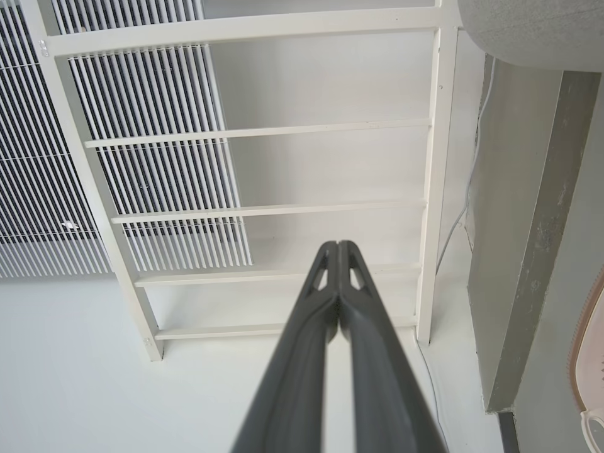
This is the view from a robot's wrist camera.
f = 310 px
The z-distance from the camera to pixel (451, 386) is 33.6 inches.
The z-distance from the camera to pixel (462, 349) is 34.8 inches.
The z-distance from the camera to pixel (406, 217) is 34.6 inches.
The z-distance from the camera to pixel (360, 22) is 23.4 inches.
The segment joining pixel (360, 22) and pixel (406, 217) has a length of 20.1 inches.
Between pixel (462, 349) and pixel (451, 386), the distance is 4.4 inches.
